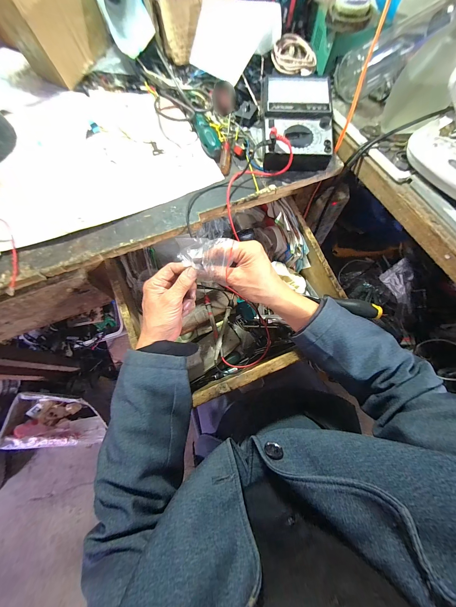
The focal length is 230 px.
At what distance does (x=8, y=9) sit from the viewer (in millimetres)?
341

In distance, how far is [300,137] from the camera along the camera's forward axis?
14.08 inches

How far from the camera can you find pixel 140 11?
17.36 inches

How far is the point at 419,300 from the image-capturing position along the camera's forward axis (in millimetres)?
621

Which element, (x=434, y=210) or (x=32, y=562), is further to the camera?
(x=32, y=562)

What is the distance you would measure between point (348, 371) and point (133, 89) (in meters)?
0.641

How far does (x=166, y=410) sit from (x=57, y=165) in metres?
0.452

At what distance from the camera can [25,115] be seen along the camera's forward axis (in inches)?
17.01

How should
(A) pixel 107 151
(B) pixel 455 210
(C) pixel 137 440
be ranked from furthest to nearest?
1. (A) pixel 107 151
2. (B) pixel 455 210
3. (C) pixel 137 440

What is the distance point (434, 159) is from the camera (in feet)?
1.082

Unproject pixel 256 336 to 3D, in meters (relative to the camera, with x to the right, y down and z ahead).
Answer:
(0.061, 0.071, 0.478)

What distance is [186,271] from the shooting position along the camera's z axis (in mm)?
340

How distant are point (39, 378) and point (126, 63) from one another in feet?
3.388

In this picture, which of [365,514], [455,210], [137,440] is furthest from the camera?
[455,210]

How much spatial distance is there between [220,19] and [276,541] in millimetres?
767

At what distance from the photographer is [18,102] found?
1.449 ft

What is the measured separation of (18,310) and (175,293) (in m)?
0.318

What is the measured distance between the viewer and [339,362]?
32.9 cm

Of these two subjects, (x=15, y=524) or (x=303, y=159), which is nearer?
(x=303, y=159)

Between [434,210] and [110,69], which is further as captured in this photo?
[110,69]

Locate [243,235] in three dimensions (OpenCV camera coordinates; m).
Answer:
(0.033, -0.146, 0.483)

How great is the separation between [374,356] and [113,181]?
493 millimetres

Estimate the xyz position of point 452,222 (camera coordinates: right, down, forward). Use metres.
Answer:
(0.326, -0.117, 0.327)
